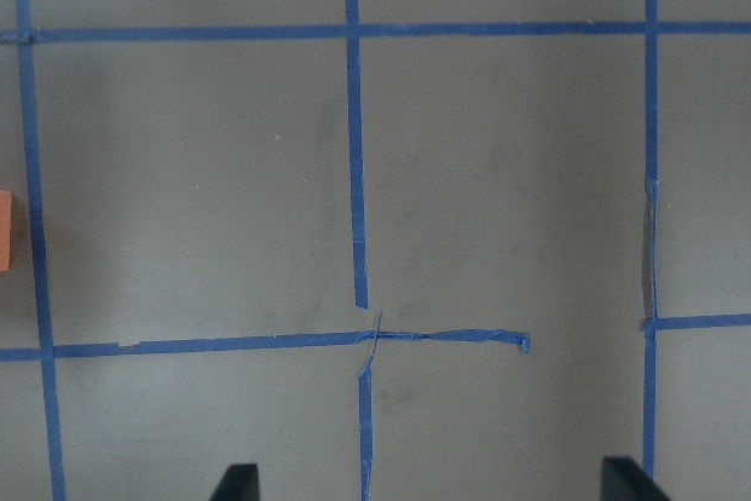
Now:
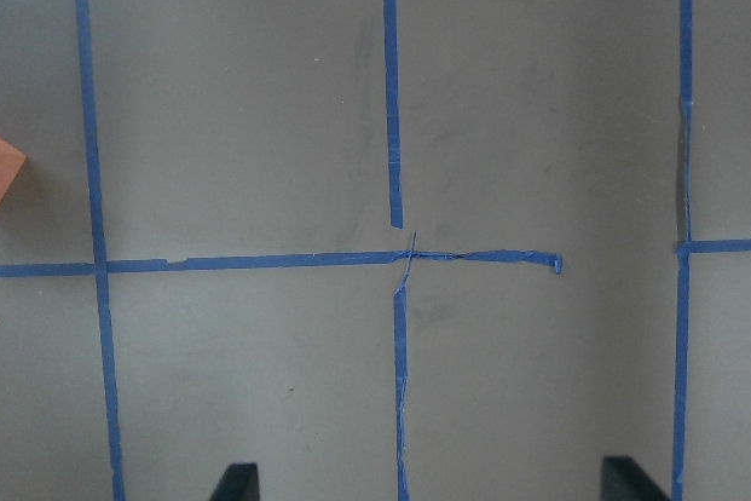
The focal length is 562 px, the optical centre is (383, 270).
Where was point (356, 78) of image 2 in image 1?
[318, 155]
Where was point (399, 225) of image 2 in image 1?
[364, 305]
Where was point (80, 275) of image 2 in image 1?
[24, 361]
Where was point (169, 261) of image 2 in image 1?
[121, 346]
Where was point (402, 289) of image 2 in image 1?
[367, 371]
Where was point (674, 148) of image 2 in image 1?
[639, 226]
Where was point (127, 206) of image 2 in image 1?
[75, 288]
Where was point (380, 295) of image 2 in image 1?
[344, 377]
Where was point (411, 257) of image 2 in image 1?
[377, 337]
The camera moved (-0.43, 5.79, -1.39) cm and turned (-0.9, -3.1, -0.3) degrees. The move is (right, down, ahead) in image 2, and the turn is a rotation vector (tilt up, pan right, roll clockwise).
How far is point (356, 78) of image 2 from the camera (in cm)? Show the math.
In image 1: (318, 155)
Lens distortion: small
Corrected for the turn = (318, 155) rotated by (0.9, 3.1, 0.3) degrees = (349, 146)
Shift in y = 146 - 78 = 68 px
Pixels from centre = 146 - 270 = -124 px
Depth = (focal length × move down - pixels from centre × move ahead) / shift = (562 × 5.79 - (-124) × (-1.39)) / 68 = (3253.98 - 172.36) / 68 = 3081.62 / 68 = 45.3 cm
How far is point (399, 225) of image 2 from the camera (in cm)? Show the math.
In image 1: (364, 305)
Lens distortion: small
Corrected for the turn = (364, 305) rotated by (0.9, 3.1, 0.3) degrees = (394, 296)
Shift in y = 296 - 225 = 71 px
Pixels from centre = 296 - 270 = 26 px
Depth = (focal length × move down - pixels from centre × move ahead) / shift = (562 × 5.79 - 26 × (-1.39)) / 71 = (3253.98 - (-36.14)) / 71 = 3290.12 / 71 = 46.3 cm
